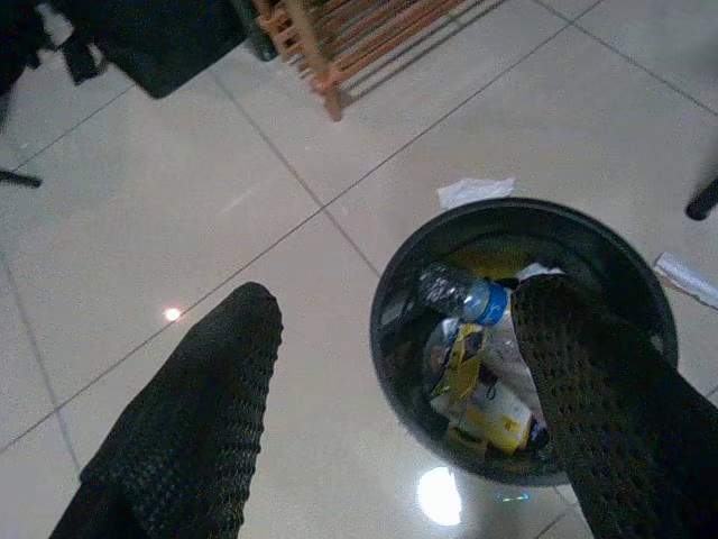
Looking through the camera, the point at column 21, row 219 is about 36.2in away.
Comparing the point at column 180, row 246 with the point at column 390, row 469, the object at greater depth is the point at column 180, row 246.
The depth at the point at column 558, row 53 is 31.9in.
Relative to the camera, the point at column 406, row 27 is deeper than the point at column 535, row 348 by 28.1in.
A string stretched from the point at column 390, row 469 to the point at column 535, row 348 would measure 23.8in.
Taking depth into account, the point at column 406, row 27 and the point at column 21, row 219 are 33.1in apart.
The point at column 543, row 321 appears at a camera distance of 3.5in.
